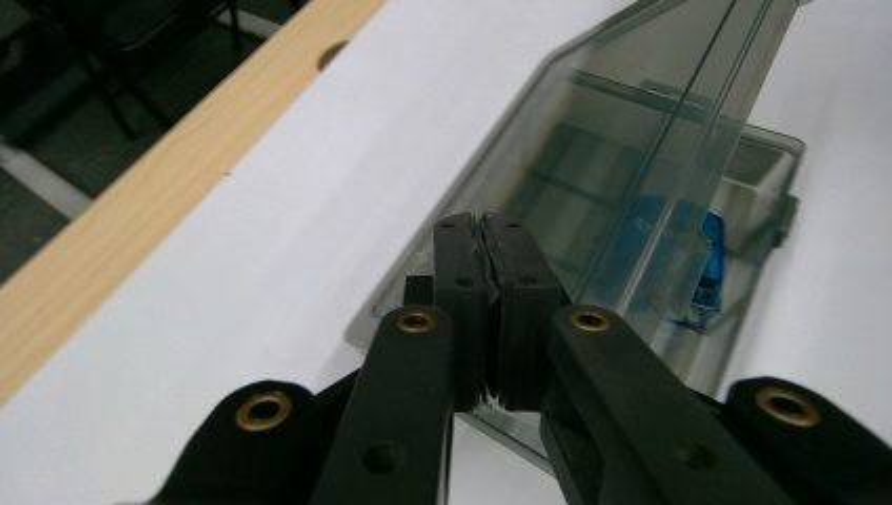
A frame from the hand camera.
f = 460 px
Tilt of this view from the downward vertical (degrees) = 29
